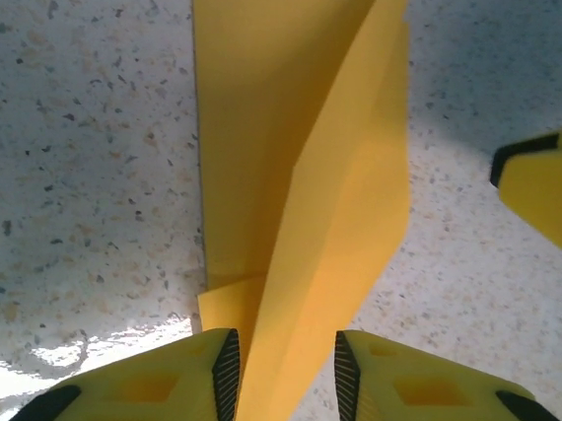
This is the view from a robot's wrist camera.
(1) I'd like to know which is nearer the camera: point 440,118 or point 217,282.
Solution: Point 217,282.
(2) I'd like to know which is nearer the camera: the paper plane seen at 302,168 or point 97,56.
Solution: Point 97,56.
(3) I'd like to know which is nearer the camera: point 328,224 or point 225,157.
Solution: Point 225,157.
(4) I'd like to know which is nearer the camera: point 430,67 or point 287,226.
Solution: Point 287,226.
